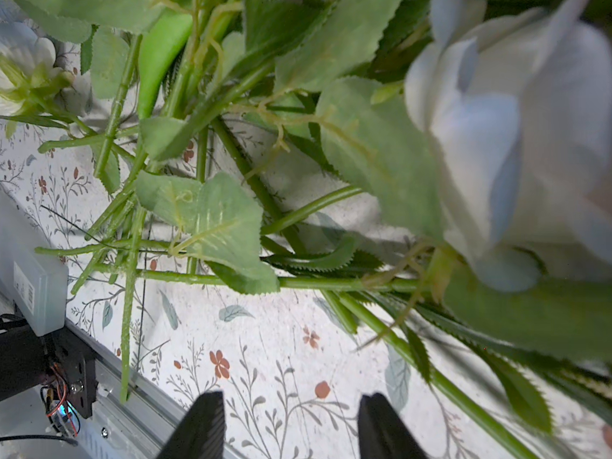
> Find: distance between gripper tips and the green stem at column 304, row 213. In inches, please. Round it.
Approx. 3 inches
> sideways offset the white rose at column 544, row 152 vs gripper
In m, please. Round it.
Right by 0.05 metres
